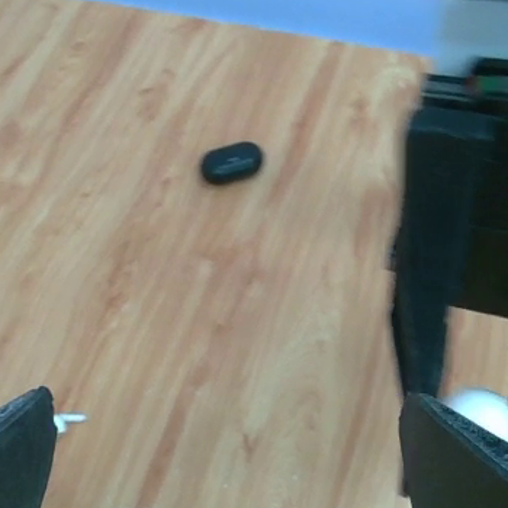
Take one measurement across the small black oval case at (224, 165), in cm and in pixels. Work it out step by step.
Real span ≈ 6.3 cm
Opposite edges: (202, 172), (262, 154)
Span in the image = sqrt((262 - 202)^2 + (172 - 154)^2) = 63 px
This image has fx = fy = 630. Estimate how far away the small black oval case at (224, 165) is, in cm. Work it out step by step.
Distance = focal length * real span / span in the image = 630 * 6.3 / 63 = 63.0 cm
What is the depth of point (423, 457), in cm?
13.3
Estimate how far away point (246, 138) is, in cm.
66.8
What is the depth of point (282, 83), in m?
0.708
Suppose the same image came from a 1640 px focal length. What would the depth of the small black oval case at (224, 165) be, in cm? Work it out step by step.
Distance = focal length * real span / span in the image = 1640 * 6.3 / 63 = 164.0 cm
